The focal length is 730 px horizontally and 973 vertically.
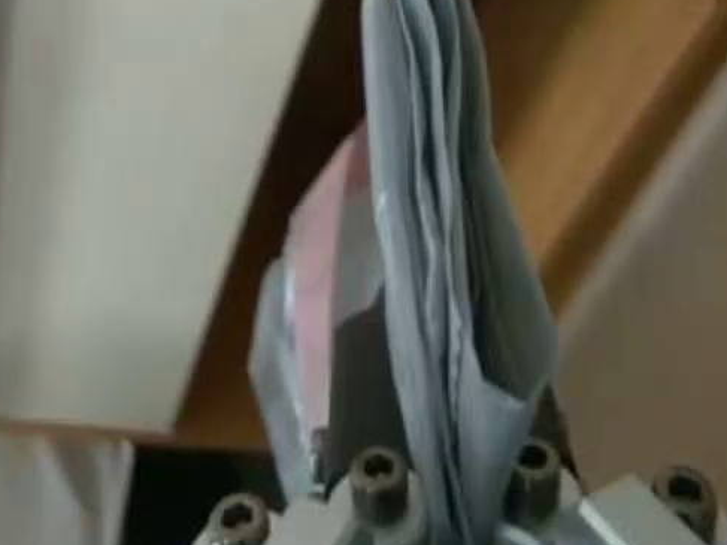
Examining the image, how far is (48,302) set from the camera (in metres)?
0.417

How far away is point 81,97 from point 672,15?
1.068ft

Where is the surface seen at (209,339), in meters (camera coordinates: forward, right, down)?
(0.596, -0.123, 0.039)

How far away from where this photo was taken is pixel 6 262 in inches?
15.41

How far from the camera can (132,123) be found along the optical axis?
35.0cm

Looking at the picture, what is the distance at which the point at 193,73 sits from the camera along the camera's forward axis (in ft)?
1.114

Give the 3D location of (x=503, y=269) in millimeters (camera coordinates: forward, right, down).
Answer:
(108, 21, -1)

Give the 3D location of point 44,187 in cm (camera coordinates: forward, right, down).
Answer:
(36.4, -15.9, -3.3)

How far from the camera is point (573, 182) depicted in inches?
18.91

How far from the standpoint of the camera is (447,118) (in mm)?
102

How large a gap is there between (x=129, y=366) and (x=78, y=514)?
0.122 metres

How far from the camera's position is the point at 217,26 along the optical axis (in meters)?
0.326

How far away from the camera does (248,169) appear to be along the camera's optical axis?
0.384m

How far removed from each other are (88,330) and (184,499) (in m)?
0.227

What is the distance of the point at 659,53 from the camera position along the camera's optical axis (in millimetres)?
422
